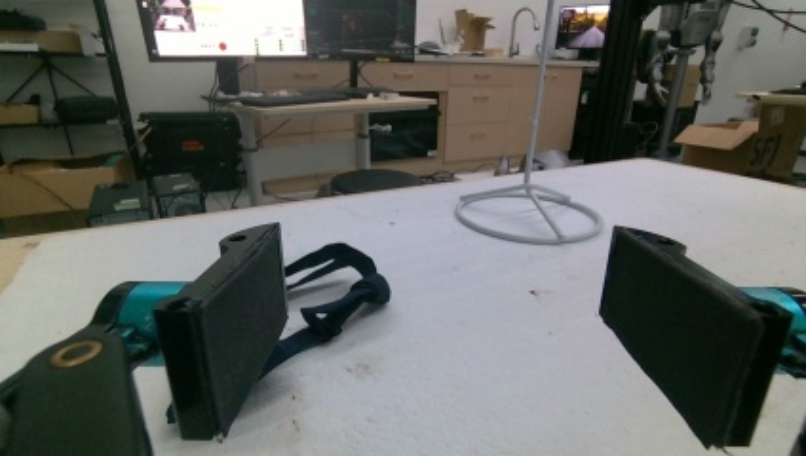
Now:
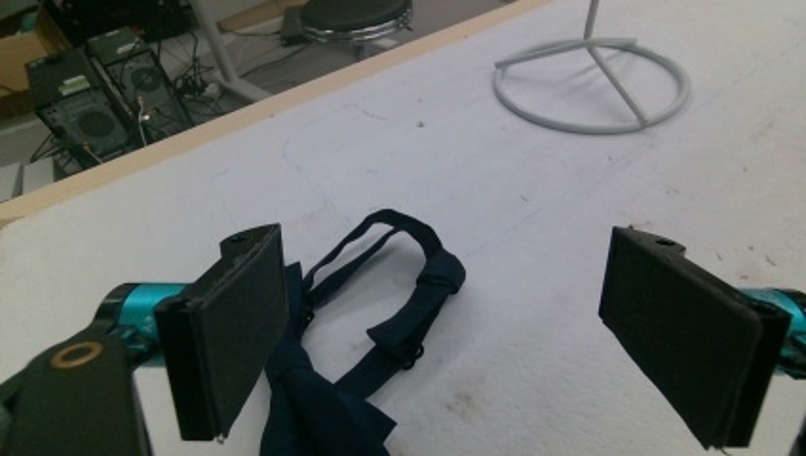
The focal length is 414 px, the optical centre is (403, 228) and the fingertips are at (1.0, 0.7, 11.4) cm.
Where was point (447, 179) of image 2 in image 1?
[400, 252]
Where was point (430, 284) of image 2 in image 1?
[359, 288]
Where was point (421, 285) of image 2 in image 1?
[352, 291]
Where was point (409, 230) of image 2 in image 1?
[354, 264]
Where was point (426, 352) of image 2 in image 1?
[344, 337]
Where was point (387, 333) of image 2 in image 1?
[316, 312]
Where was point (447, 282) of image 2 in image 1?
[372, 287]
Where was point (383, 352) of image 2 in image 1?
[309, 330]
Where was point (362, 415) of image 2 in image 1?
[278, 367]
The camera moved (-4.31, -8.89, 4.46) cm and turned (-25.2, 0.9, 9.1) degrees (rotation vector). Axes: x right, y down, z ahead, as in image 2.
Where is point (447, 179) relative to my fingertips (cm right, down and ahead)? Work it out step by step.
Same point in image 1: (400, 252)
Lens distortion: small
Without the rotation = (400, 252) rotated by (25.2, -0.9, -9.1) degrees = (382, 63)
Parallax in y = 63 - 179 = -116 px
Pixels from centre = 63 - 228 = -165 px
Depth = (focal length · move down - pixels from centre · move ahead) / parallax = (414 · (-8.89) - (-165) · 4.46) / (-116) = (-3680.46 - (-735.9)) / (-116) = -2944.56 / (-116) = 25.4 cm
Right of the camera = (x - centre x) · depth / focal length = (447 - 403) · 25.4 / 414 = 2.7 cm
Down from the camera = (y - centre y) · depth / focal length = (179 - 228) · 25.4 / 414 = -3.0 cm
From the fingertips = (right, down, depth) - fingertips = (2.7, -3.0, 25.4) - (1.0, 0.7, 11.4) = (1.7, -3.7, 14.0) cm
If I closed now, would that point be between the fingertips? no
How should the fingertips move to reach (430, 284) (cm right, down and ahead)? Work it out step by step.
Same point in image 1: (359, 288)
Lens distortion: small
Without the rotation = (359, 288) rotated by (25.2, -0.9, -9.1) degrees = (346, 110)
Parallax in y = 110 - 284 = -174 px
Pixels from centre = 110 - 228 = -118 px
Depth = (focal length · move down - pixels from centre · move ahead) / parallax = (414 · (-8.89) - (-118) · 4.46) / (-174) = (-3680.46 - (-526.28)) / (-174) = -3154.18 / (-174) = 18.1 cm
Right of the camera = (x - centre x) · depth / focal length = (430 - 403) · 18.1 / 414 = 1.2 cm
Down from the camera = (y - centre y) · depth / focal length = (284 - 228) · 18.1 / 414 = 2.4 cm
From the fingertips = (right, down, depth) - fingertips = (1.2, 2.4, 18.1) - (1.0, 0.7, 11.4) = (0.2, 1.7, 6.7) cm
If I closed now, would that point be between the fingertips? no
